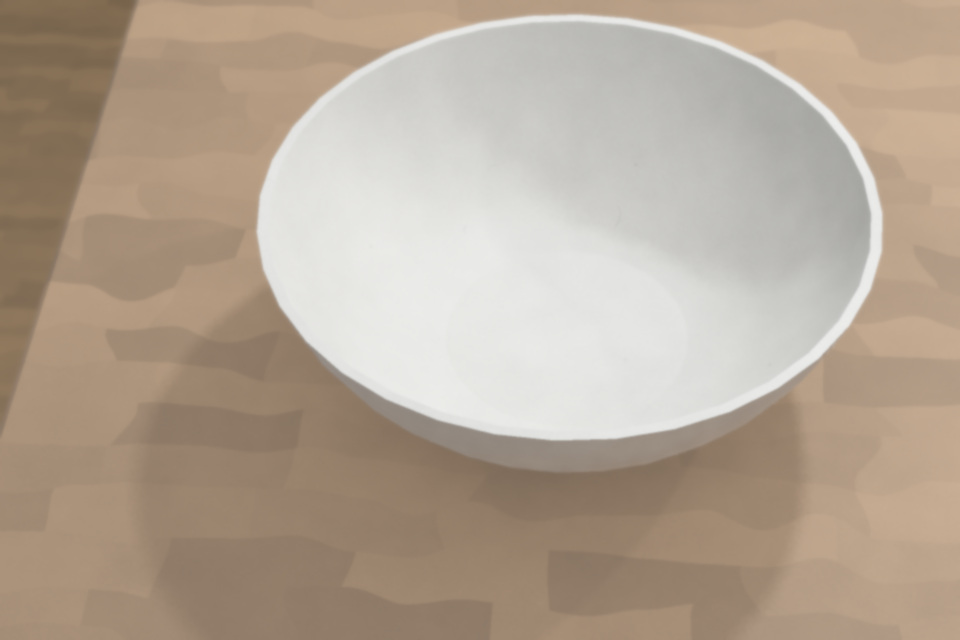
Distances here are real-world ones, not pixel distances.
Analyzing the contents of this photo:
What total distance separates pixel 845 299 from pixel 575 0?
0.219 metres

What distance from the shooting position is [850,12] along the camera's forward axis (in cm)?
72.7

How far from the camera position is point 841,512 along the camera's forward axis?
0.567 meters

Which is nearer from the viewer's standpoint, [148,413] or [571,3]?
[148,413]

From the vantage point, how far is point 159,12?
736 millimetres

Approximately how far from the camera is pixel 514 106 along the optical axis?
0.642 m

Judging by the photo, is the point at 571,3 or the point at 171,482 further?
the point at 571,3

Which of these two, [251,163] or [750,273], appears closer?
[750,273]

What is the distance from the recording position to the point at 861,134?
0.680 metres

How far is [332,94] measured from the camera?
2.002 feet

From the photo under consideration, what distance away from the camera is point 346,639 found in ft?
1.773

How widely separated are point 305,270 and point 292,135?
0.042 m

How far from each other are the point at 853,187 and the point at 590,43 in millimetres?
103

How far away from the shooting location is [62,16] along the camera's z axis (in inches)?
86.02

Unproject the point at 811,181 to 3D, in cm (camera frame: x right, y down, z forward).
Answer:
(10.0, -4.2, 60.3)

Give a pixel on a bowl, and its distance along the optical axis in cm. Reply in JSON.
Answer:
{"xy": [569, 238], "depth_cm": 64.0}

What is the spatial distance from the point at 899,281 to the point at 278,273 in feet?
0.660

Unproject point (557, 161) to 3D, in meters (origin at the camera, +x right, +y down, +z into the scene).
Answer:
(0.025, -0.051, 0.645)
